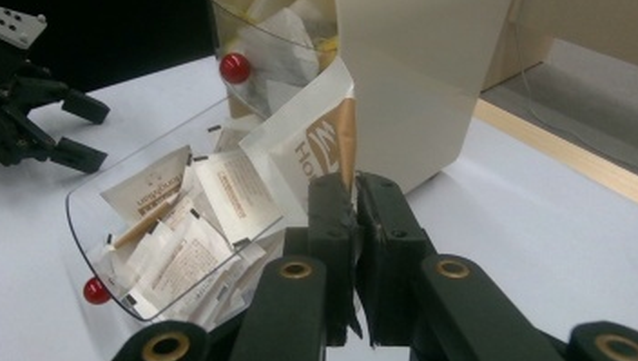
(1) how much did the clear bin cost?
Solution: i can't tell what it cost from a photo.
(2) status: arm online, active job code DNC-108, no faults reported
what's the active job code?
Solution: the active job code is DNC-108.
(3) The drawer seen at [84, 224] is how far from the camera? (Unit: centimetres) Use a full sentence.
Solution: The camera is separated from the drawer seen at [84, 224] by 25.1 cm.
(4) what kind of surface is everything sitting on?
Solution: it's all on a plain white tabletop.
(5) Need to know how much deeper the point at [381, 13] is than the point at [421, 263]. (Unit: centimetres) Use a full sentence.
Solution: In this image, the point at [381, 13] is behind the point at [421, 263] by roughly 11.1 cm.
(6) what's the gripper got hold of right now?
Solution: it's holding a white and brown paper packet.
